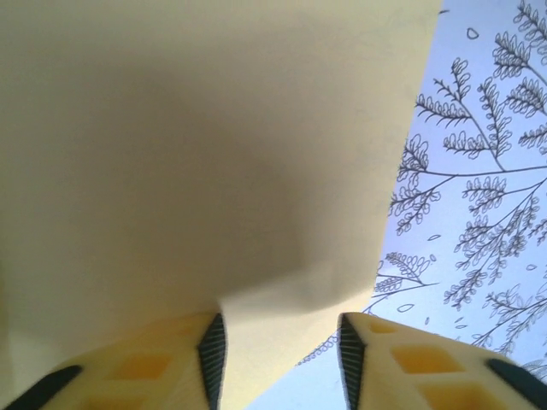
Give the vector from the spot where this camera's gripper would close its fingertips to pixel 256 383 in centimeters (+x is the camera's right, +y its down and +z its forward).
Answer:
(-0.8, 2.3, 1.3)

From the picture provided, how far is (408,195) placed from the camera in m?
0.100

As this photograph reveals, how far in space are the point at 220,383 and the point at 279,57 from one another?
0.279 ft

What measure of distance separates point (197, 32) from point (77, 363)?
7.0 cm

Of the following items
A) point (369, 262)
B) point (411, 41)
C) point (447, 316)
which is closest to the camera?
point (411, 41)

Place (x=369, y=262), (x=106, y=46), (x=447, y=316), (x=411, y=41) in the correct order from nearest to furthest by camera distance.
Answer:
1. (x=106, y=46)
2. (x=411, y=41)
3. (x=369, y=262)
4. (x=447, y=316)

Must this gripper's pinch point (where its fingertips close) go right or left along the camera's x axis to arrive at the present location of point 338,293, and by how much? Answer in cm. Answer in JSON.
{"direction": "right", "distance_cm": 1.8}

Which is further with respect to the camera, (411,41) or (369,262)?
(369,262)

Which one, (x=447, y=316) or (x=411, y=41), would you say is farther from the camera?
(x=447, y=316)

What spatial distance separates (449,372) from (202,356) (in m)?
0.049

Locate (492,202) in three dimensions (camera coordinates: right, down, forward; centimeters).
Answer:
(7.4, -0.1, 11.3)

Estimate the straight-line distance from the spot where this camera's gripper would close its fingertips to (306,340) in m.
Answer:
0.018

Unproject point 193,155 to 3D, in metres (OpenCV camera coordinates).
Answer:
(-0.019, -0.011, 0.076)

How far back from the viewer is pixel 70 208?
0.071 metres

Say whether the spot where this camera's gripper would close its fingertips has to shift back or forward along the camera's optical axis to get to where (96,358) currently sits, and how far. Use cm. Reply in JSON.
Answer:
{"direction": "back", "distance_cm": 2.7}

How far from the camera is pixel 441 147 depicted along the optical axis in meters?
0.098

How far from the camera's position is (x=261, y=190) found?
8.4cm

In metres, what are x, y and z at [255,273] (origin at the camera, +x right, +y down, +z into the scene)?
(-0.006, 0.019, 0.092)

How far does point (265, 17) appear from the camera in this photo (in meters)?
0.071

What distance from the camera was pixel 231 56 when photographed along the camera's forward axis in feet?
0.234

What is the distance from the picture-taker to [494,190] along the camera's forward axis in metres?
0.112

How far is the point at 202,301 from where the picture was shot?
0.089 meters

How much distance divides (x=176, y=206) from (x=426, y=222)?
0.077m

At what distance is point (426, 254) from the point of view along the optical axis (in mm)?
111

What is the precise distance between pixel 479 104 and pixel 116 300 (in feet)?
0.374

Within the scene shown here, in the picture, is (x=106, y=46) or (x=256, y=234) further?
(x=256, y=234)

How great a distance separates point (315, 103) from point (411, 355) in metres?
0.061
